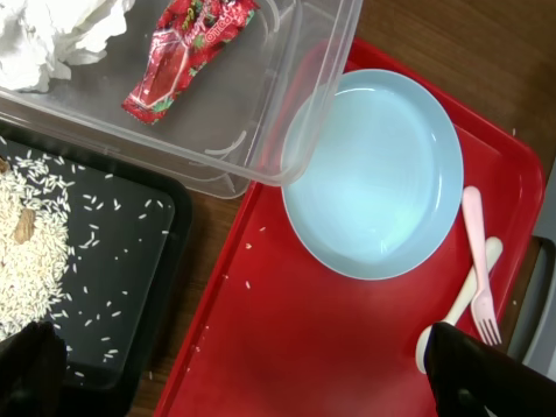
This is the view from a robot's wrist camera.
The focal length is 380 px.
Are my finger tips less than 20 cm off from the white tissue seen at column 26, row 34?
no
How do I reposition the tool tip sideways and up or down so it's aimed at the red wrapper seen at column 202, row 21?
3.3 cm to the left, 7.4 cm up
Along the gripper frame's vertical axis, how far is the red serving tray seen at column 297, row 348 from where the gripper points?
18.9 cm down
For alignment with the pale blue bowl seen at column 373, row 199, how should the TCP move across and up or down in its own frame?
11.9 cm to the right, 7.5 cm down
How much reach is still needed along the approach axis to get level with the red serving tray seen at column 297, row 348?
about 17.8 cm
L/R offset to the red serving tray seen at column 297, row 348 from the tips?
4.7 cm to the right
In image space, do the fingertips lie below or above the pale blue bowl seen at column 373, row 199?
below
